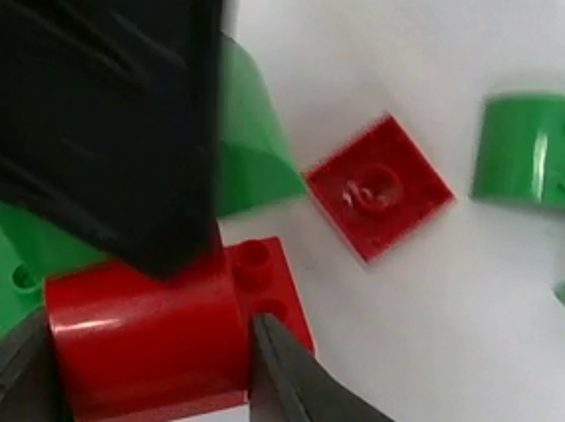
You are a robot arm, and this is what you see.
> Turn this picture upside down. Is the red lego near (377, 187) then on the left or right of the green lego near (554, 151)?
right
> Which direction of camera yaw, left or right, would take the red lego near (377, 187) farther from the middle of the image?
left
